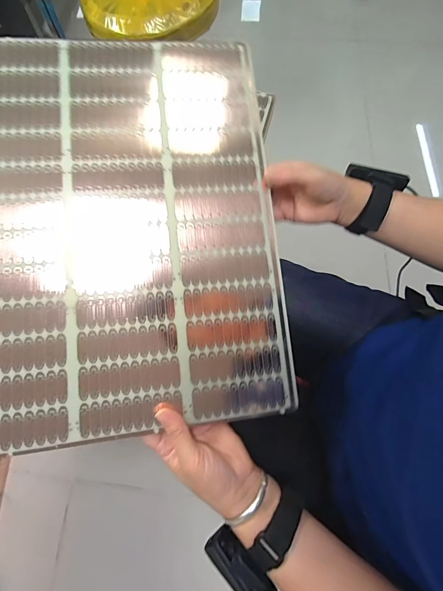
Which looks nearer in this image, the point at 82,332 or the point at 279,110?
the point at 82,332

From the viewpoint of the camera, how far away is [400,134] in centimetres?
190.8

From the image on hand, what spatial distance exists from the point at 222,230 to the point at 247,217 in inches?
1.37

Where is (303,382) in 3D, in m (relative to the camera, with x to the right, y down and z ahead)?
(0.115, 0.120, 0.481)

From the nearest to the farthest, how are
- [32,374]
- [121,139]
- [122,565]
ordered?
[32,374] < [121,139] < [122,565]

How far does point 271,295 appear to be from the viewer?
36.1 centimetres

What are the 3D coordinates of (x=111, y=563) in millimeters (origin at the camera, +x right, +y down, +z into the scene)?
(-367, 862, 1102)

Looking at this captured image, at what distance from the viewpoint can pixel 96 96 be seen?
0.32 m

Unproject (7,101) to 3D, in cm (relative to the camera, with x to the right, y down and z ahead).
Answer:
(-23.9, -21.6, 30.3)

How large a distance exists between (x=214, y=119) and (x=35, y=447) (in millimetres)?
395

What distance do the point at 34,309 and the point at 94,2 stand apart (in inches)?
28.00

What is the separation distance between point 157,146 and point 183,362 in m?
0.24

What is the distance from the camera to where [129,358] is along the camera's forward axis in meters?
0.32

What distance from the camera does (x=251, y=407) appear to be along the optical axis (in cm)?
35.0

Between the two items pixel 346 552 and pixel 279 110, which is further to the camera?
pixel 279 110

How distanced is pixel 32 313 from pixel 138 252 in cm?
12.3

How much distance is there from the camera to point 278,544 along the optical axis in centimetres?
31.0

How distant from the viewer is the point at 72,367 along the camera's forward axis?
305 millimetres

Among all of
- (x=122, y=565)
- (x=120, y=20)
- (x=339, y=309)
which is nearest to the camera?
(x=339, y=309)

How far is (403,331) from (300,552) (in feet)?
0.85

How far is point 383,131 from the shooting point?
1.89m

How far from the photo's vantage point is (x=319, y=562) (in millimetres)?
312

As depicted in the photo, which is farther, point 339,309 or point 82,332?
point 339,309
